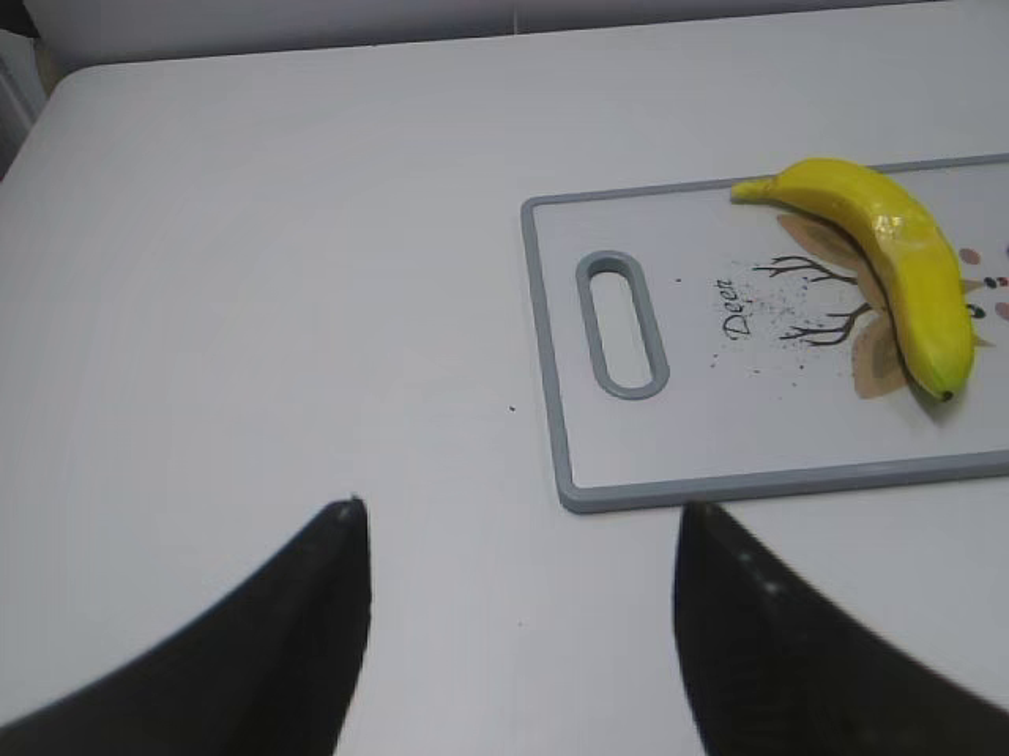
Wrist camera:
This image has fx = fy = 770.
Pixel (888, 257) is 2.9 centimetres above the table.
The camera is 34.1 centimetres above the table.
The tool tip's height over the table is 22.7 centimetres.
